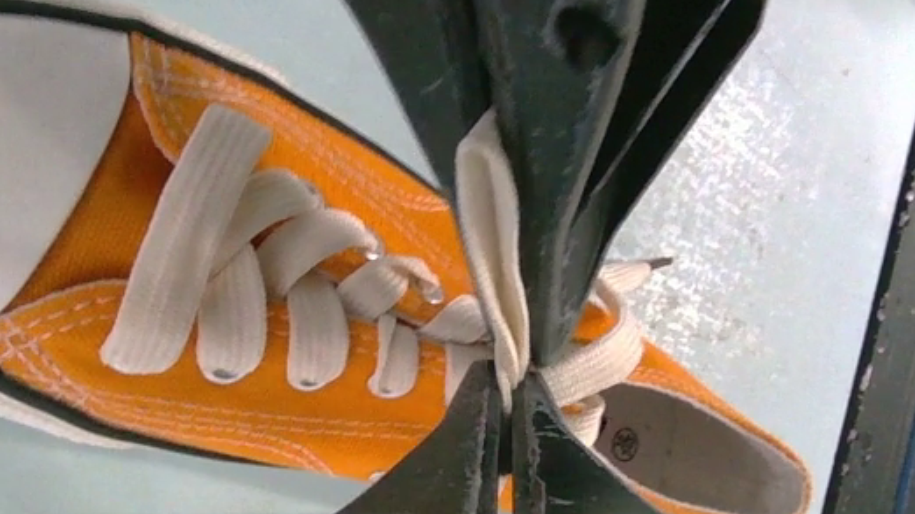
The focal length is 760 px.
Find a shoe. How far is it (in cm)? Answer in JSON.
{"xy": [90, 230], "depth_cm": 13.2}
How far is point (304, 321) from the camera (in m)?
0.148
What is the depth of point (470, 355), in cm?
16.1
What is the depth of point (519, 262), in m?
0.122
